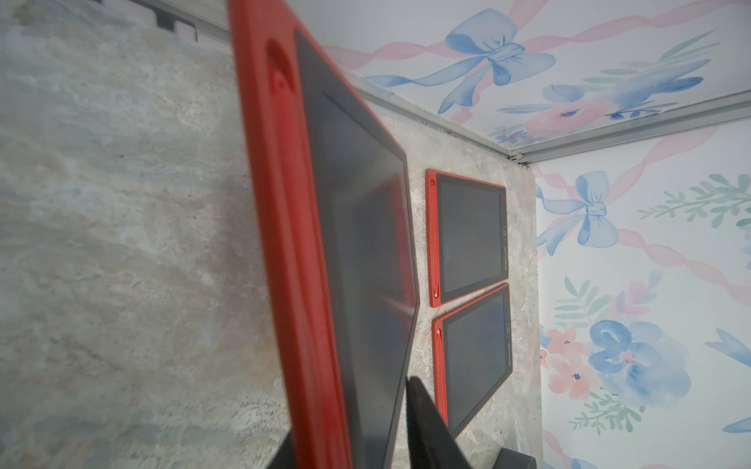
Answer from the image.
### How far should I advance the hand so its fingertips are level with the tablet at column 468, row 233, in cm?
25.2

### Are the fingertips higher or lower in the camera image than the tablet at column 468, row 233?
lower

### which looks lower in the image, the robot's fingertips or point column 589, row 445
point column 589, row 445

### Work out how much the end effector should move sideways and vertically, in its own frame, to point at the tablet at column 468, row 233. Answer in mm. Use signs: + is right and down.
[+130, +63]

